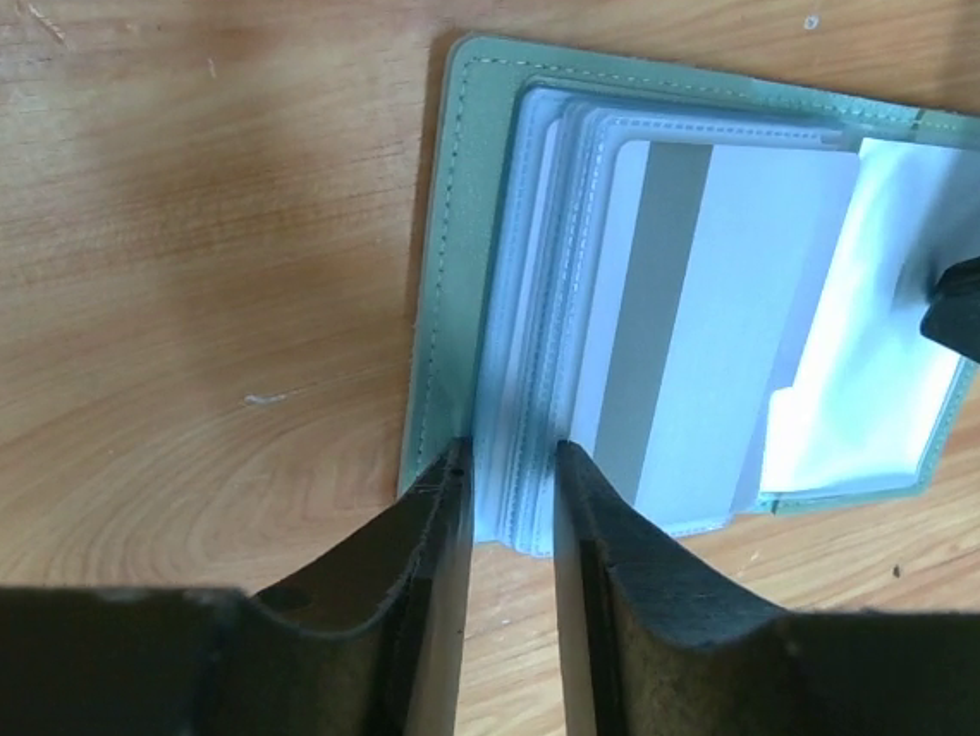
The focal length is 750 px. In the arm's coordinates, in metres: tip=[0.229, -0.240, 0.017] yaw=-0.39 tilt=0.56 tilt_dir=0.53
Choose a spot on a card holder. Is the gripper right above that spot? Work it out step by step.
Card holder: pixel (700, 226)
Spot straight below the gripper: (507, 447)
Error right in the image ≈ 0.034 m
Error up in the image ≈ 0.045 m
Image right, in the arm's axes = (cos(yaw), sin(yaw)) = (cos(-0.39), sin(-0.39)) = (0.925, -0.380)
Image up, in the arm's axes = (-sin(yaw), cos(yaw)) = (0.380, 0.925)
Move = error right × image right + error up × image up = 0.034 × (0.925, -0.380) + 0.045 × (0.380, 0.925) = (0.049, 0.029) m
New position = tip + move = (0.229, -0.240) + (0.049, 0.029) = (0.278, -0.211) m
Length of the move = √(0.049² + 0.029²) = 0.057 m
Lined up (within 0.02 m)? 0.057 ≥ 0.02, so no
